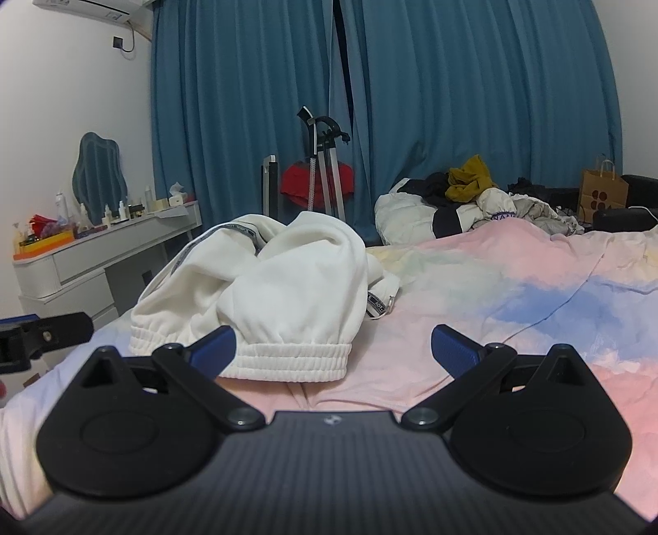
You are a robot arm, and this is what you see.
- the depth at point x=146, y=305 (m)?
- Around 0.260 m.
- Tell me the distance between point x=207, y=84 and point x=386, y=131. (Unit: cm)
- I get 105.6 cm.
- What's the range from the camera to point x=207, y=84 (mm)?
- It's roughly 1434 mm from the lens.
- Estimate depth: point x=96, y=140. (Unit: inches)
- I'd say 45.0 in.
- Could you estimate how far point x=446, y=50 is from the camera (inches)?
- Its depth is about 46.8 in.
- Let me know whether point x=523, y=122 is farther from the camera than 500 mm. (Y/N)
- Y
